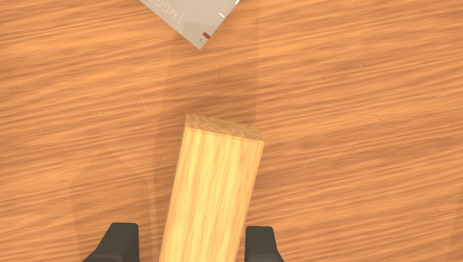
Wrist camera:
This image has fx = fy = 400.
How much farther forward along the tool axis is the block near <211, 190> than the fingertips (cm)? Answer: 8.9 centimetres
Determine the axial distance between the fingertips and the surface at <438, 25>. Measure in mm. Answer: 135 millimetres
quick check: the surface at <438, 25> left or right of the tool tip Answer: right
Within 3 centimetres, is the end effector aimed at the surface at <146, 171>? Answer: nope
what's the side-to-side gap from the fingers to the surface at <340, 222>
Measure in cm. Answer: right: 8.3 centimetres
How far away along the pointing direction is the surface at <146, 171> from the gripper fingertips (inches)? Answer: 4.8 inches
